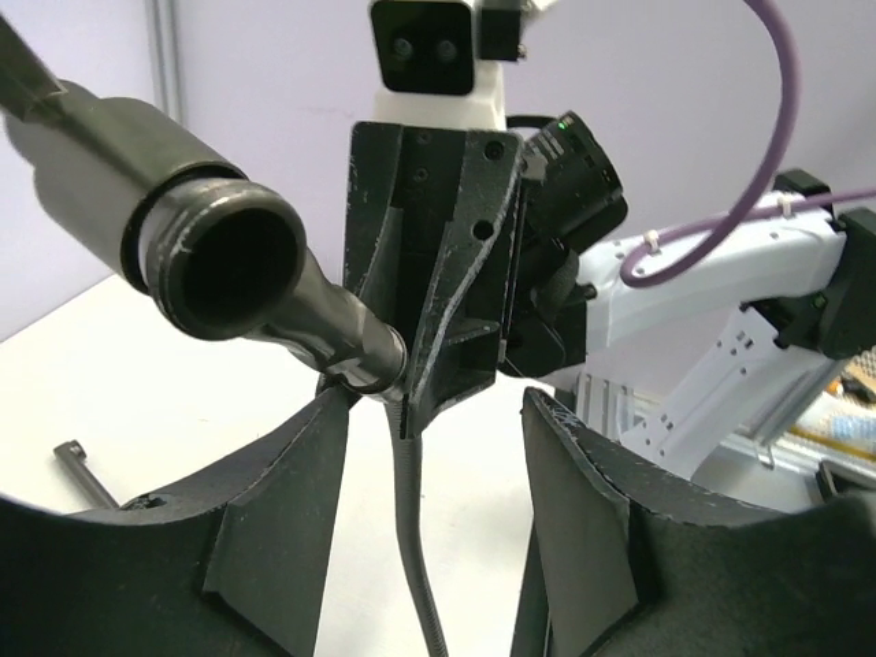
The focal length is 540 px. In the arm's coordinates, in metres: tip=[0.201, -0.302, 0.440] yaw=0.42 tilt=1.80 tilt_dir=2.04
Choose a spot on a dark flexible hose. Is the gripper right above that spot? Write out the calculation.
Dark flexible hose: pixel (405, 445)
Going straight down, the gripper lands at: (425, 431)
Error right in the picture ≈ -0.004 m
Error up in the picture ≈ 0.002 m
Picture right, in the arm's axes = (cos(yaw), sin(yaw)) = (cos(0.42), sin(0.42)) = (0.913, 0.408)
Picture up, in the arm's axes = (-sin(yaw), cos(yaw)) = (-0.408, 0.913)
Move = error right × picture right + error up × picture up = -0.004 × (0.913, 0.408) + 0.002 × (-0.408, 0.913) = (-0.004, 0.000) m
New position = tip + move = (0.201, -0.302) + (-0.004, 0.000) = (0.197, -0.302) m
Length of the move = √((-0.004)² + 0.000²) = 0.004 m
Lined up (within 0.02 m)? 0.004 < 0.02, so yes
